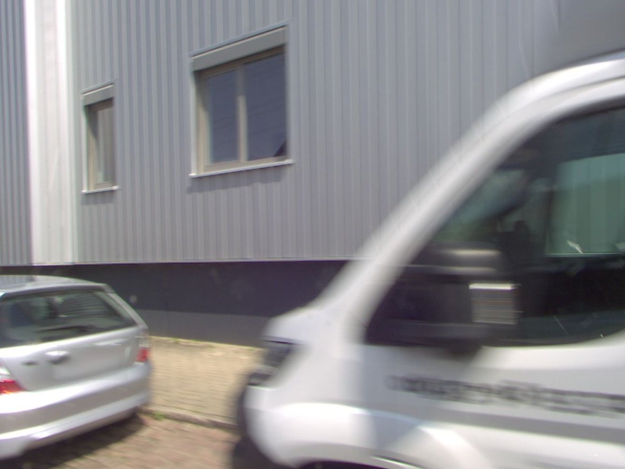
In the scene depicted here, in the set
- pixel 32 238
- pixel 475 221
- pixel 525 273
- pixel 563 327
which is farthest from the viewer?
pixel 32 238

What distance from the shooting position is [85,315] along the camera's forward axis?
460 centimetres

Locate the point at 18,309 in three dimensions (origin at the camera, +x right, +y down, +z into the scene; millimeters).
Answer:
(-2861, 704, 4904)

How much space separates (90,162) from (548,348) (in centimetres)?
890

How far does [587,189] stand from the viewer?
5.27ft

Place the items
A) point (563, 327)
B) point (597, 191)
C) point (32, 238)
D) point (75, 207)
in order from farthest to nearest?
1. point (75, 207)
2. point (32, 238)
3. point (563, 327)
4. point (597, 191)

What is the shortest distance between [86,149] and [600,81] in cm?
978

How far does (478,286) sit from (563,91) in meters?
0.64

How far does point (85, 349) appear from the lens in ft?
12.6

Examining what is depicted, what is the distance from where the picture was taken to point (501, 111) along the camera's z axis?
1.79 m

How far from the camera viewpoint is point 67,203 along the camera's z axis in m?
9.95

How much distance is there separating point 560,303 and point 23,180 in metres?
9.53

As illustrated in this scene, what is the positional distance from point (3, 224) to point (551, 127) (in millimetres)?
10694

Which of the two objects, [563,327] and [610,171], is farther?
[563,327]

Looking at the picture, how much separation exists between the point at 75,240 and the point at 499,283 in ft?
31.9

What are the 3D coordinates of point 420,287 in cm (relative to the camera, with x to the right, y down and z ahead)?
(37, 18, 178)

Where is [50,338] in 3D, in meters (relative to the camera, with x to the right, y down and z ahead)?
(-1.91, 0.73, 3.67)

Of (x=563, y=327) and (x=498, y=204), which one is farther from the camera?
(x=563, y=327)

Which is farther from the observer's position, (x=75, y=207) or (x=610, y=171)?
(x=75, y=207)

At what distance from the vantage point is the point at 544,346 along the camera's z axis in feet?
10.6

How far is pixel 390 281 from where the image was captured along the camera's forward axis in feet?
6.15

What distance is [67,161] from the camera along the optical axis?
9.99 meters

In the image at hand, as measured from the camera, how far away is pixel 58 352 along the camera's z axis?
364cm
